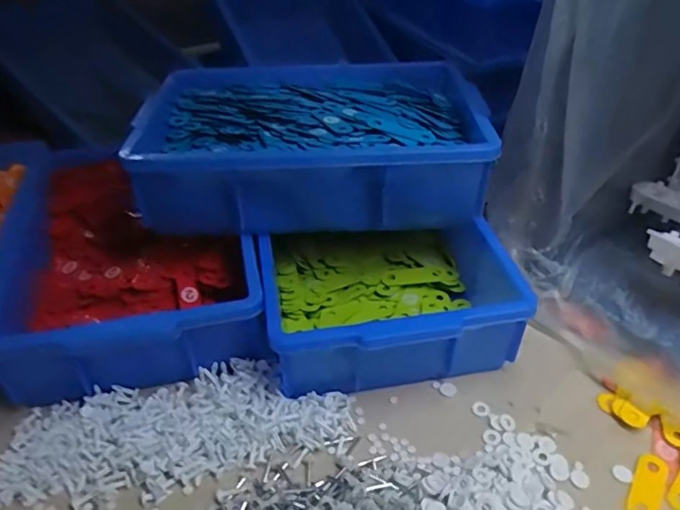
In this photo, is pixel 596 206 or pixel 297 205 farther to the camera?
pixel 596 206

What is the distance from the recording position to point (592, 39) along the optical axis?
17.70 inches

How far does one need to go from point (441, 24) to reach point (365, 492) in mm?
653

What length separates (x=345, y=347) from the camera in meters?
0.462

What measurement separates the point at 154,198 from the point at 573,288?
45.0 cm

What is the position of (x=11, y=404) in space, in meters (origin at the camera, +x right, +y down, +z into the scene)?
(-0.302, 0.137, 0.495)

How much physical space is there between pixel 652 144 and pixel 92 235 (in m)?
0.648

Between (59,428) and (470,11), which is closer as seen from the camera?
(59,428)

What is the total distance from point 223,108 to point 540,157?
0.358 metres

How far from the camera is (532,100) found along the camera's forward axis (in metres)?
0.507

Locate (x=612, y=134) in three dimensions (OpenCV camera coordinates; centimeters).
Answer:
(28.0, -12.4, 55.2)

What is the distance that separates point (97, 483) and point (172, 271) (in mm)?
223

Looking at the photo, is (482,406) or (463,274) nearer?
(482,406)

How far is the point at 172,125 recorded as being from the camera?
2.013 ft

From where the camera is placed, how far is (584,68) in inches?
18.41

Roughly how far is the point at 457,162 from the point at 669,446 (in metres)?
0.313

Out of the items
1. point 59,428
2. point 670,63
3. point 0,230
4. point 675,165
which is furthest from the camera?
point 675,165

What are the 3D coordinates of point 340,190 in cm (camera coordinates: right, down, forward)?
(0.0, -6.4, 53.2)

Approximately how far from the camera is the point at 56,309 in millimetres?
545

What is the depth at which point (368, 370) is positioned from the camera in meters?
0.501

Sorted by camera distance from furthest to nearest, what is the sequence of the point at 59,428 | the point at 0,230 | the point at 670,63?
the point at 0,230 > the point at 670,63 > the point at 59,428

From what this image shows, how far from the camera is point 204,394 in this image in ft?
1.691

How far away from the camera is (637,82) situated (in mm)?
529
